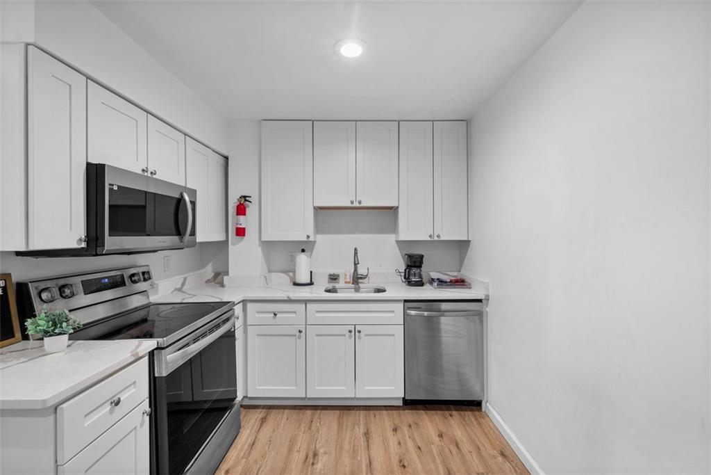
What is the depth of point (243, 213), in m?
2.503
